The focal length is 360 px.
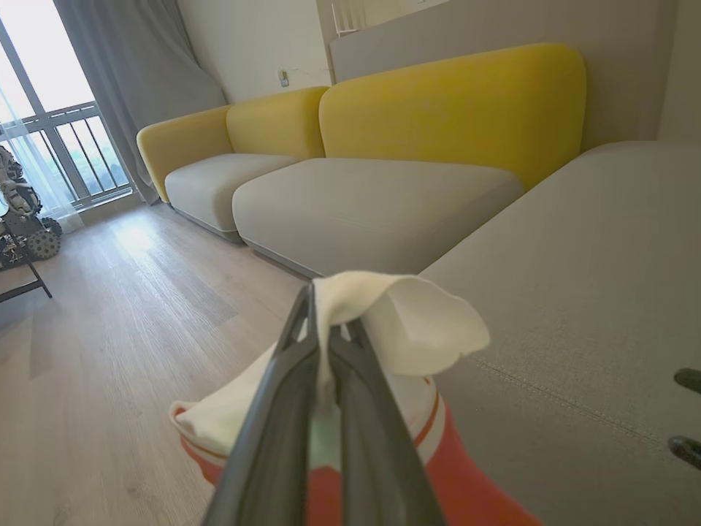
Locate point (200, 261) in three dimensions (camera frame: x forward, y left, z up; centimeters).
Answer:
(190.0, 81.6, 0.6)

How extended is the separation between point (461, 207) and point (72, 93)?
381.1 centimetres

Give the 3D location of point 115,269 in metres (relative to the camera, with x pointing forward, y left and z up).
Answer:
(2.070, 1.414, -0.038)

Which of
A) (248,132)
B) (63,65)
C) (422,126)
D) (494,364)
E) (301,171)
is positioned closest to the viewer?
(494,364)

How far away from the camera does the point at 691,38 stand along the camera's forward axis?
104.9 centimetres

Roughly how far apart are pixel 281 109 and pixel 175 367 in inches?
63.12

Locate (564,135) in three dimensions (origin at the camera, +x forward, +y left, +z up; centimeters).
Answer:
(117.5, -69.6, 41.7)

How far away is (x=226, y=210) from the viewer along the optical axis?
1851 millimetres

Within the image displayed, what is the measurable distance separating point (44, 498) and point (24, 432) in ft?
1.083

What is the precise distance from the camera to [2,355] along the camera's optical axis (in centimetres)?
144.9

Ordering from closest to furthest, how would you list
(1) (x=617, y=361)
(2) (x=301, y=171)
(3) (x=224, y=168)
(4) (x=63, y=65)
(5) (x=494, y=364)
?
(1) (x=617, y=361), (5) (x=494, y=364), (2) (x=301, y=171), (3) (x=224, y=168), (4) (x=63, y=65)

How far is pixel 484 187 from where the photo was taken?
1074 mm

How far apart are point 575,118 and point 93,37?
3763 millimetres

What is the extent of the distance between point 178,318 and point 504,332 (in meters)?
1.315

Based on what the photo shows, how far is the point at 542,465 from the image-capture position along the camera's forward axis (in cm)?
46.4

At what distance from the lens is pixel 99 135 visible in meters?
3.279

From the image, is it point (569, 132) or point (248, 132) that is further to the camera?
point (248, 132)

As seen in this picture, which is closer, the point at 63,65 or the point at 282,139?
the point at 282,139

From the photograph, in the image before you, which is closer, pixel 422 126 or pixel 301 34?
pixel 422 126

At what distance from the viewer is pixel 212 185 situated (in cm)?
187.5

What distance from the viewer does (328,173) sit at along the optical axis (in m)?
1.492

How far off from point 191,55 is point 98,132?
1.178m

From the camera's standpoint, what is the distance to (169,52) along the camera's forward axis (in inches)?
125.50
